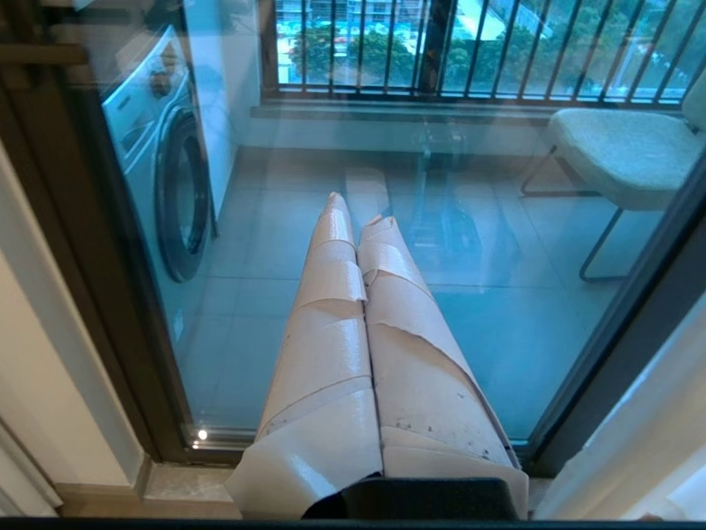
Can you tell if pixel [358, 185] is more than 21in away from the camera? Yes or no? yes
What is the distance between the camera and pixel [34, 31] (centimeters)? 46.0cm from the camera.
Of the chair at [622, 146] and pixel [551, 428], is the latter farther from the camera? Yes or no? yes
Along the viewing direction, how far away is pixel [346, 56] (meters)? It's 0.552m away.
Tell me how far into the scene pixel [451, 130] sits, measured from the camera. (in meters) Estimated at 0.620m.
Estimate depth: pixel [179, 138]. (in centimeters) Approximately 61.5cm.
